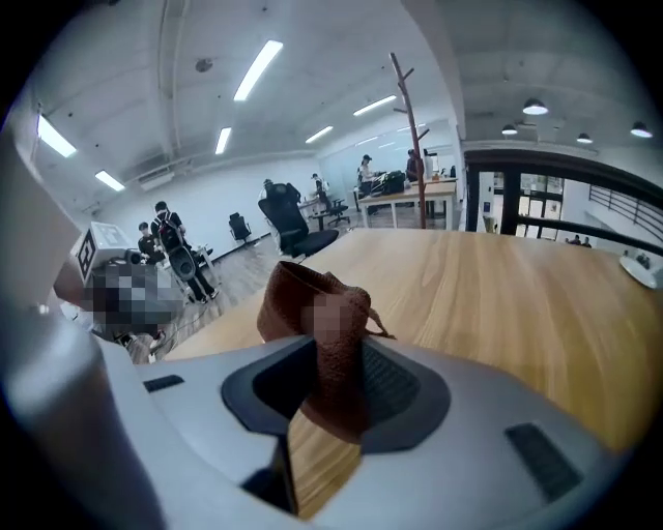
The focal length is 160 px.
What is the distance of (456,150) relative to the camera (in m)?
3.20

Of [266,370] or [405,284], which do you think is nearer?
[266,370]

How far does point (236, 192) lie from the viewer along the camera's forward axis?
430.1cm

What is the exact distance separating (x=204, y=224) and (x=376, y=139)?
19.414ft

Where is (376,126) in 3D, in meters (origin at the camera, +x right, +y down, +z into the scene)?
(1.307, -4.176, 3.886)

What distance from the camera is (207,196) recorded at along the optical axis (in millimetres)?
3794

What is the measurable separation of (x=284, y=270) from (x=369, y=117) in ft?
19.54

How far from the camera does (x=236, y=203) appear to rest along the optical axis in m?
4.37

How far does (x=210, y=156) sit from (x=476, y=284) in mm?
6217

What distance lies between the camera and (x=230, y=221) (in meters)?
4.27

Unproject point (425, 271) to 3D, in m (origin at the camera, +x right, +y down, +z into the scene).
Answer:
(0.195, 0.024, 0.308)

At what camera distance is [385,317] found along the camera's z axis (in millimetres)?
234

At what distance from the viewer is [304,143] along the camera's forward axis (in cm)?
520.4

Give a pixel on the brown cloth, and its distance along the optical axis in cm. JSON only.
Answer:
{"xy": [322, 346], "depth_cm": 8.9}

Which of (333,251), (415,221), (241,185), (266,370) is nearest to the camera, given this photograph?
(266,370)

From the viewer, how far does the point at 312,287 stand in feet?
0.37

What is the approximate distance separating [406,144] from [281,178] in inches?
168.27

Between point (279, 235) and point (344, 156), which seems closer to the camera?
point (279, 235)
